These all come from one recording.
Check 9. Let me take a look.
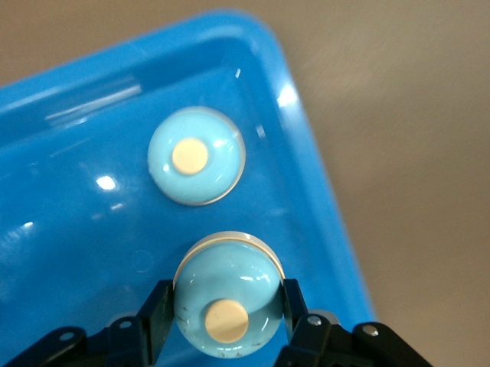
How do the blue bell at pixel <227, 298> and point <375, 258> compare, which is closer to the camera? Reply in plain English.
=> The blue bell at pixel <227, 298>, I think.
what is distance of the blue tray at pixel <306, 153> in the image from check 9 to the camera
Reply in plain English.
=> About 181 mm from the camera.
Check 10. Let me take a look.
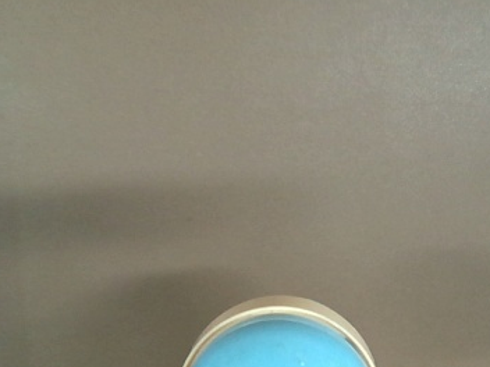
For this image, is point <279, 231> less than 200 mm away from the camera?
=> no
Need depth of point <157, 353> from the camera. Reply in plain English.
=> The depth is 306 mm.
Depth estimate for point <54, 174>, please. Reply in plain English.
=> Roughly 300 mm.
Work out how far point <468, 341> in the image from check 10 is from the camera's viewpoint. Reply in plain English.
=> It's 294 mm away.
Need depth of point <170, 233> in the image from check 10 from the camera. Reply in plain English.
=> The depth is 299 mm.
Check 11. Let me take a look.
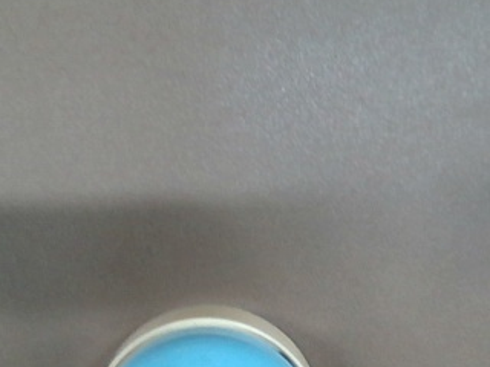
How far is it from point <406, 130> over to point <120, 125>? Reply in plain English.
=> 79 mm or so.
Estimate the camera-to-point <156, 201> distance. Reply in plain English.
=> Roughly 165 mm from the viewpoint.
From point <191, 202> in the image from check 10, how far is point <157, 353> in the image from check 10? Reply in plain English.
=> 88 mm
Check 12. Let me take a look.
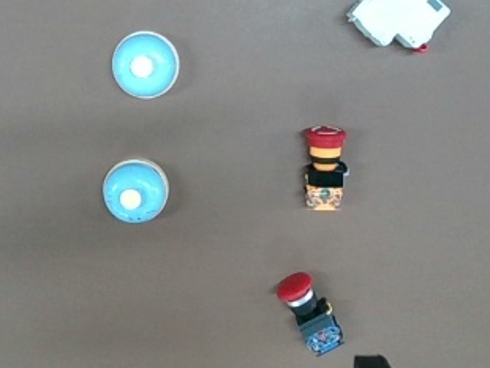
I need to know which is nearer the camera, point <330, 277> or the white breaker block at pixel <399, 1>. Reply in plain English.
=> The white breaker block at pixel <399, 1> is closer.
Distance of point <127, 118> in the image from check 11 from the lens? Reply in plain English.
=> It's about 164 mm away.
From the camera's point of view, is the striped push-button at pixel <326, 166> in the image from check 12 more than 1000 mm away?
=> no
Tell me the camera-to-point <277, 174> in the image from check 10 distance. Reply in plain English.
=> That's 292 mm.
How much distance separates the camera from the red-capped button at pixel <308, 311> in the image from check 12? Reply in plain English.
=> The red-capped button at pixel <308, 311> in the image from check 12 sits about 620 mm away.
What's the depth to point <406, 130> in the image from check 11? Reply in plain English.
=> Point <406, 130> in the image from check 11 sits about 165 mm away.
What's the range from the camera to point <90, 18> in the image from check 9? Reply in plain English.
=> Estimated at 201 mm.
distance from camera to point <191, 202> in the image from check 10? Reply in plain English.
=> Estimated at 297 mm.
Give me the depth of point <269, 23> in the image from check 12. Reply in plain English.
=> Depth: 576 mm.
